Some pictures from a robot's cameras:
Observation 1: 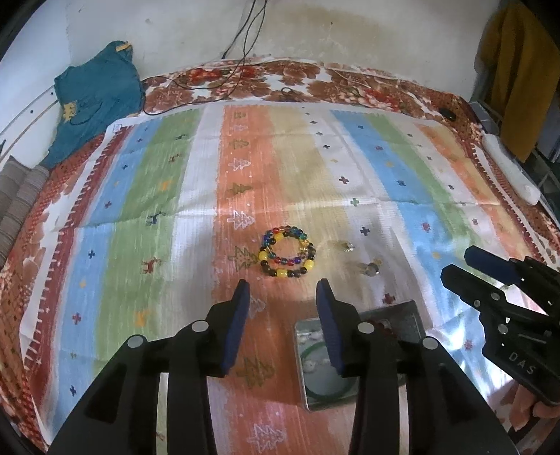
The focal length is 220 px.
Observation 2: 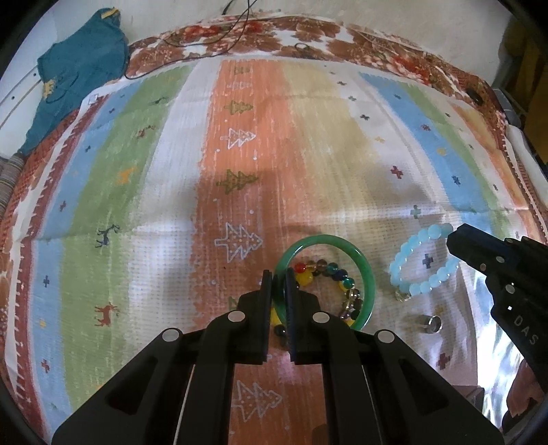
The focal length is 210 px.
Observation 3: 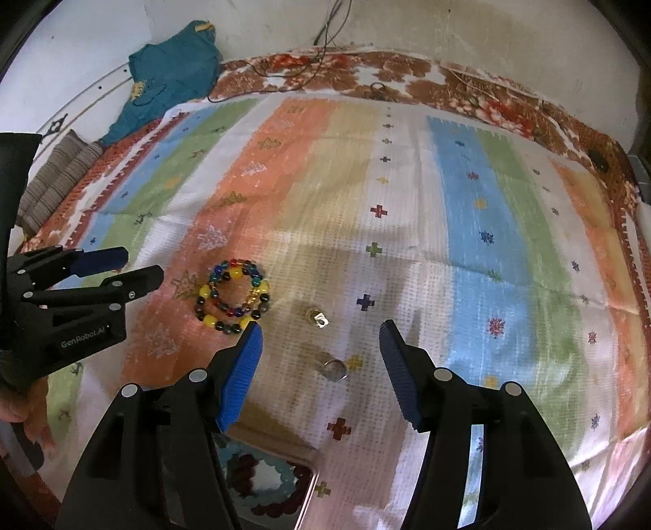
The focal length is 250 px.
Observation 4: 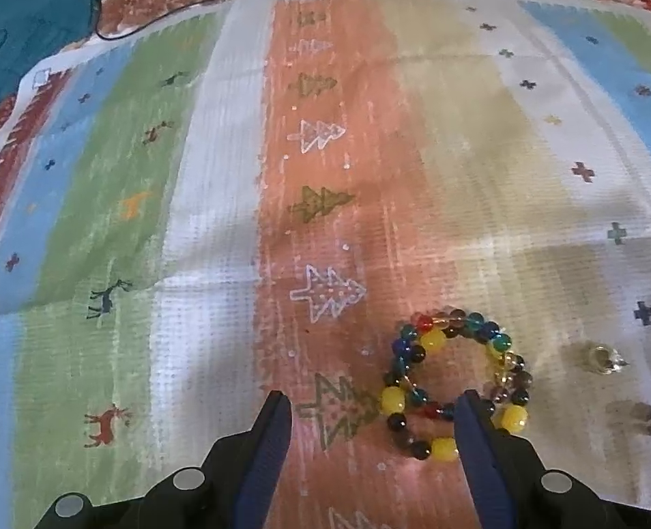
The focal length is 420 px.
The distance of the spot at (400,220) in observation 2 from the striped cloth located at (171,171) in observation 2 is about 25.5 centimetres.
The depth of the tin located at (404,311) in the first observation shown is 21.2 centimetres.
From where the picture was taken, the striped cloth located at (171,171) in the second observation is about 20.7 centimetres away.
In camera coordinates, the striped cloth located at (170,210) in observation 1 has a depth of 33.2 centimetres.
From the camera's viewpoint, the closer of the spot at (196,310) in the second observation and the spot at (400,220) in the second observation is the spot at (196,310) in the second observation.
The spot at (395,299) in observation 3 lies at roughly 22.6 centimetres from the camera.
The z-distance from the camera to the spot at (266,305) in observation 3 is 23.3 centimetres.
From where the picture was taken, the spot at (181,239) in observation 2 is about 17.6 centimetres away.
